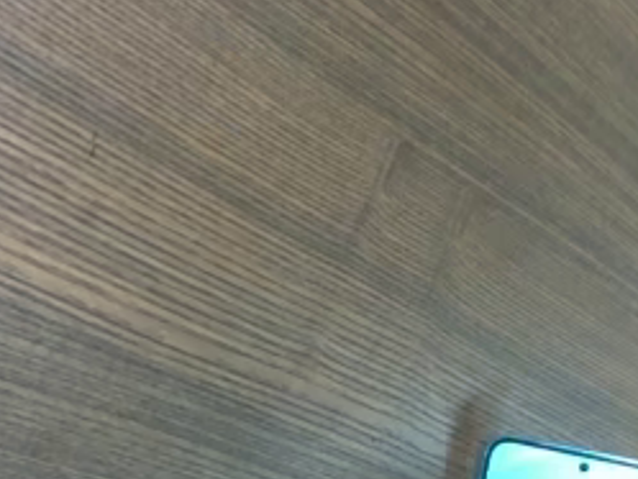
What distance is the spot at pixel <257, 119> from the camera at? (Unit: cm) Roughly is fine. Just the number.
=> 26
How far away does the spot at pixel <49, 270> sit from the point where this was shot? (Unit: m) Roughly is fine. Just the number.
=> 0.23
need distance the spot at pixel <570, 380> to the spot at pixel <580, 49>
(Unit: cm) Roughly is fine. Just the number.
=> 14
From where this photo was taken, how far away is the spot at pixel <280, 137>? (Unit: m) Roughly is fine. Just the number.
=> 0.26
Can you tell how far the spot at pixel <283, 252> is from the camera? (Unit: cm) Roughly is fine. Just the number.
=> 26
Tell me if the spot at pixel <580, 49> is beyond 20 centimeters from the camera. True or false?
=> true
